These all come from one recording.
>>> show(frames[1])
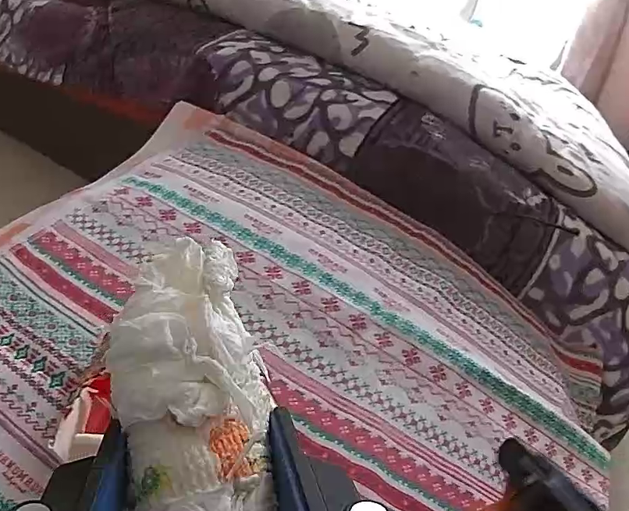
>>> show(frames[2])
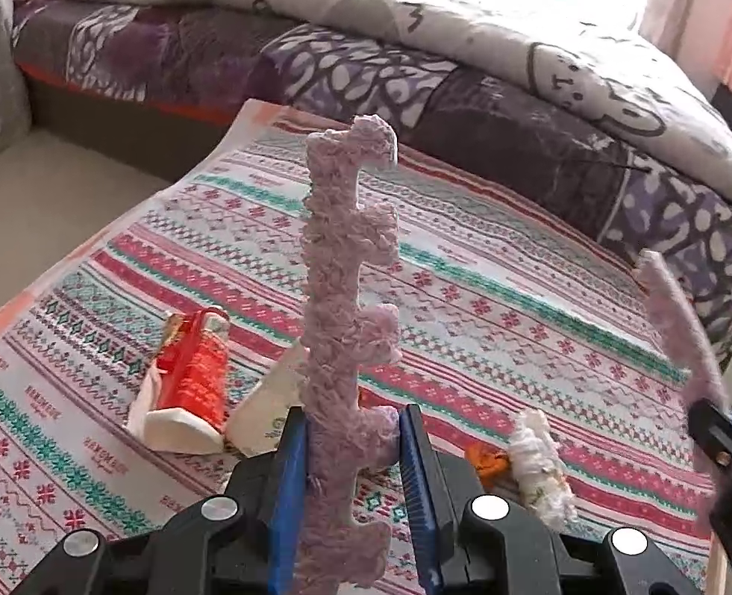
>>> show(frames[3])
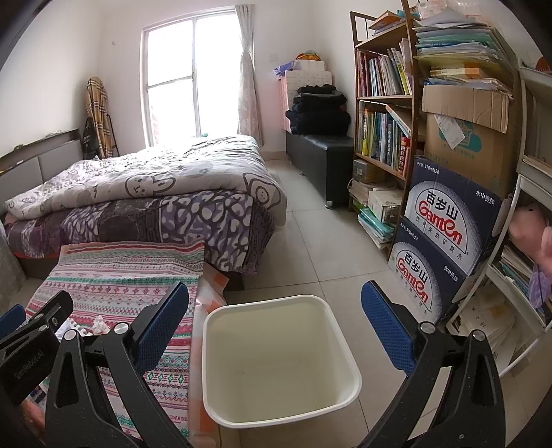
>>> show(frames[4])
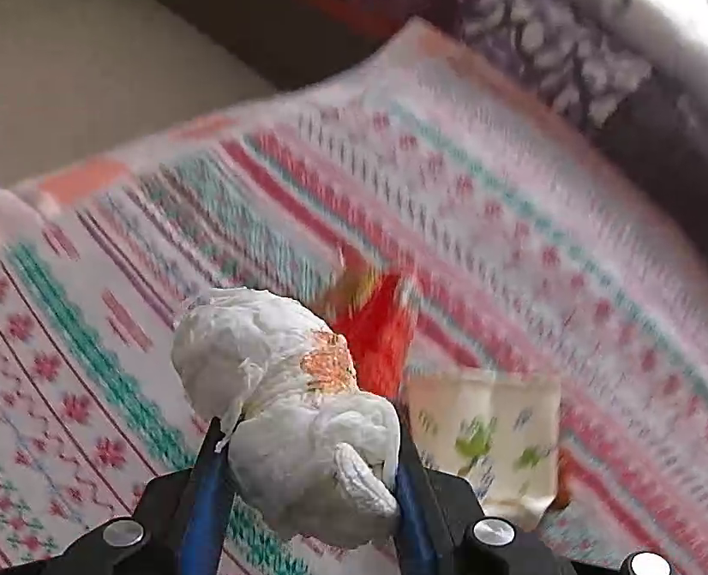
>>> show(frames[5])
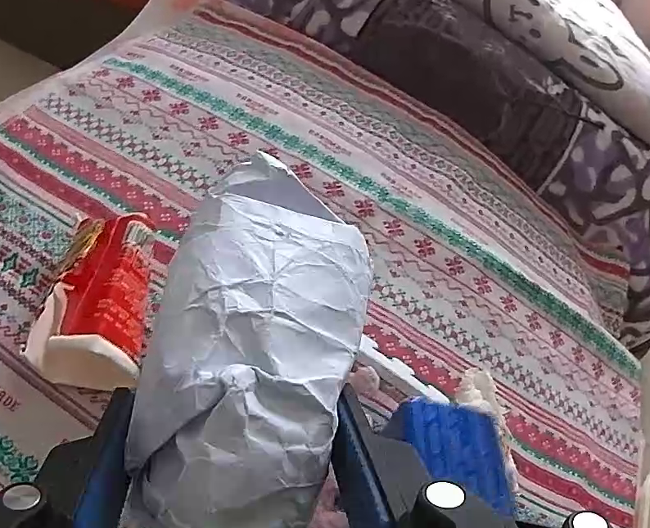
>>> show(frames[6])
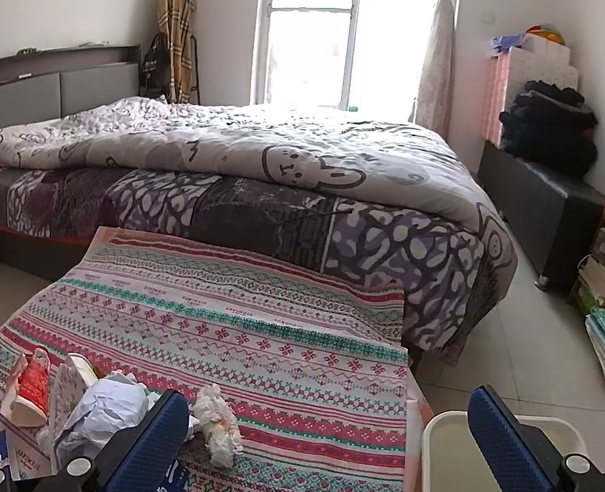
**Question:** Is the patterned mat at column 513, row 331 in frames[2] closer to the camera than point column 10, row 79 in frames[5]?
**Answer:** Yes

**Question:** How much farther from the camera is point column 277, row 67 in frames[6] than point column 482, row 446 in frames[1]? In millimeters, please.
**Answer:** 2177 mm

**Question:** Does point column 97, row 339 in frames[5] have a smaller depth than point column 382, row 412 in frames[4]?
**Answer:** No

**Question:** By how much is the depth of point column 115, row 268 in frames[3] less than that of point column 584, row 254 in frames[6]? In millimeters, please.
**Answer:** 508 mm

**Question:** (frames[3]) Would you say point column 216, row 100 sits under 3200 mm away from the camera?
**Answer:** Yes

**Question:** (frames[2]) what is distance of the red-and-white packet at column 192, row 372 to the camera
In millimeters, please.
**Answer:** Approx. 270 mm

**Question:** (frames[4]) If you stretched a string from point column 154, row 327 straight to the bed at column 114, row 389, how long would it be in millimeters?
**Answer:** Approx. 41 mm

